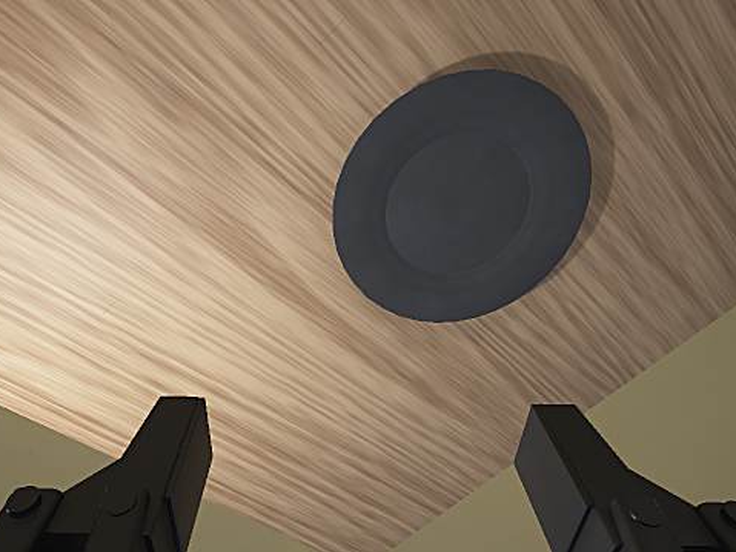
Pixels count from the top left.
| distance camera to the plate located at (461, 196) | 40.8 cm |
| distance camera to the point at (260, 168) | 36.9 cm |
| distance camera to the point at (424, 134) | 37.3 cm |
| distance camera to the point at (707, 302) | 52.0 cm |
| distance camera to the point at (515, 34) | 35.8 cm |
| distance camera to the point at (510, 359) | 51.3 cm |
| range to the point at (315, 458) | 53.8 cm |
